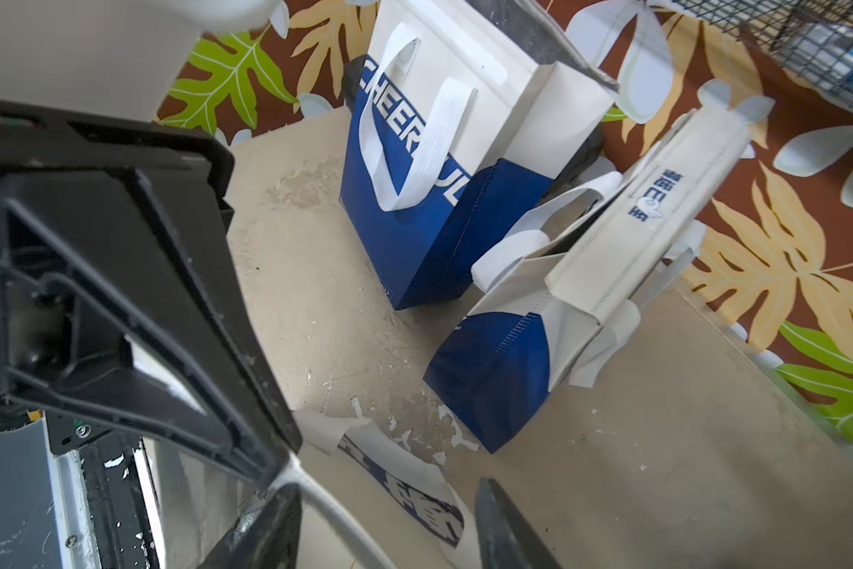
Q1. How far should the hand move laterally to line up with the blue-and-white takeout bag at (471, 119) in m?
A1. Right 0.066 metres.

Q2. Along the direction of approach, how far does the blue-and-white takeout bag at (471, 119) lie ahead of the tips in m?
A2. Approx. 0.246 metres.

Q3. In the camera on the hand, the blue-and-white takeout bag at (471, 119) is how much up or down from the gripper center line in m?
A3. Up 0.089 metres.

